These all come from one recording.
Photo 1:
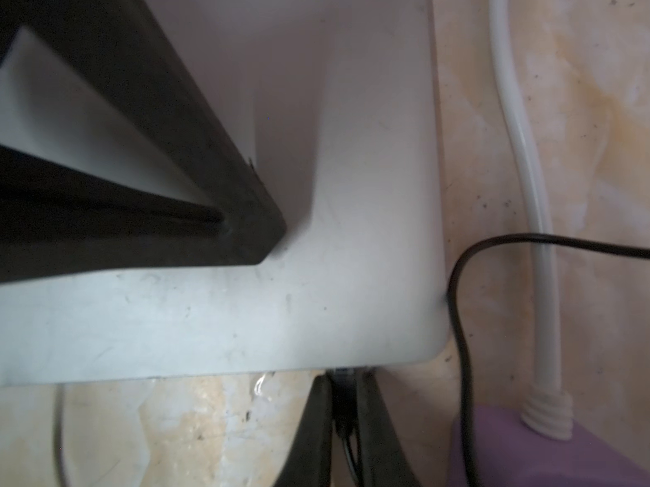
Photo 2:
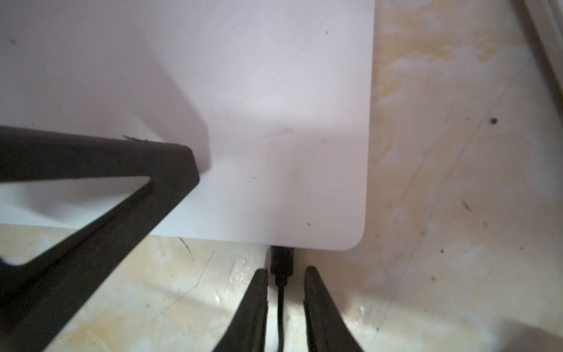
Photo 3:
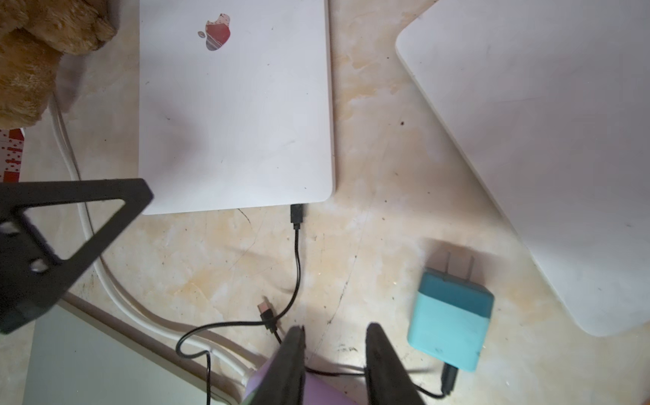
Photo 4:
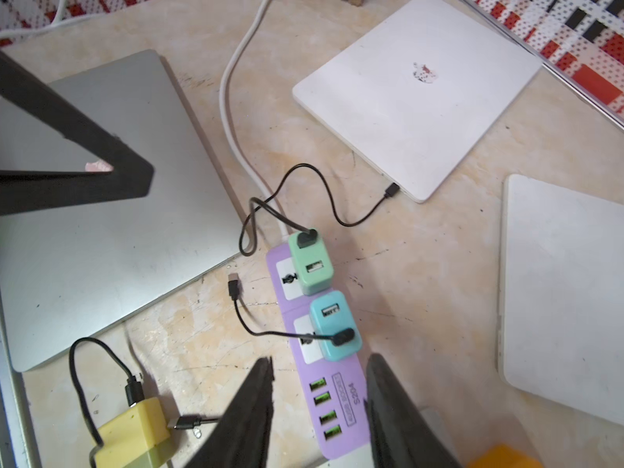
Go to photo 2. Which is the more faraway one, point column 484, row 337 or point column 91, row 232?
point column 484, row 337
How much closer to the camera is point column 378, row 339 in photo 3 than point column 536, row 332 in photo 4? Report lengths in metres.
0.152 m
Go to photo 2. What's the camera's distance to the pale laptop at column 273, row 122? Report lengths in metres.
0.081 m
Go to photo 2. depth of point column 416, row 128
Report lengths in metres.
0.087 m
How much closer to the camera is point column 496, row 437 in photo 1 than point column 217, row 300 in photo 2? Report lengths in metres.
0.027 m
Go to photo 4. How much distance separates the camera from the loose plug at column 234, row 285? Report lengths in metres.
0.253 m
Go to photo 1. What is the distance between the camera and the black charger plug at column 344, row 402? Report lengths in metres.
0.094 m
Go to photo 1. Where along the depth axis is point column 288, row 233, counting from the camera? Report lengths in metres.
0.094 m
